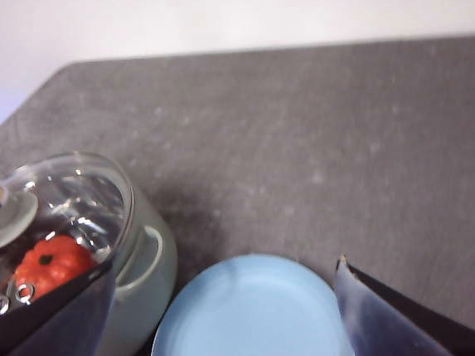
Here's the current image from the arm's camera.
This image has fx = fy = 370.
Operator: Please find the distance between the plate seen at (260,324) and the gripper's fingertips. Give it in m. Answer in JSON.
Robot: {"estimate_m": 0.048}
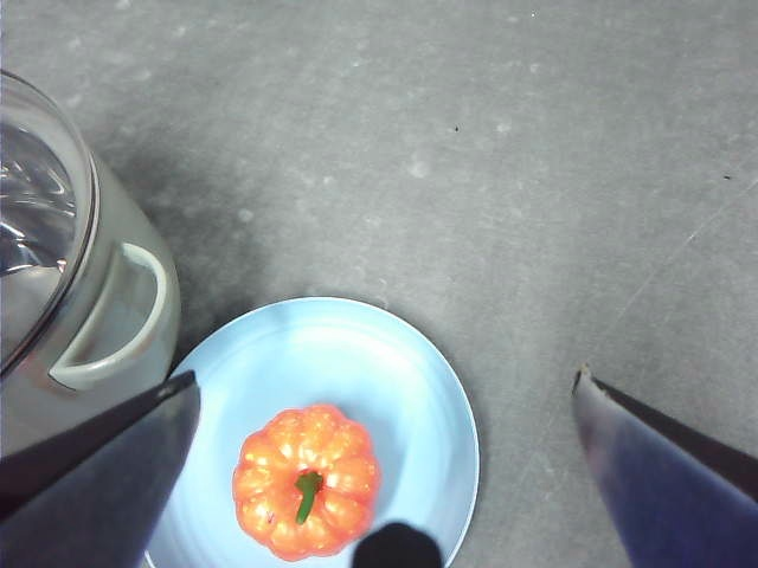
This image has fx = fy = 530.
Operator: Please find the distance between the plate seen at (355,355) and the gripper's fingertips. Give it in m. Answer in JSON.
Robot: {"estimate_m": 0.228}
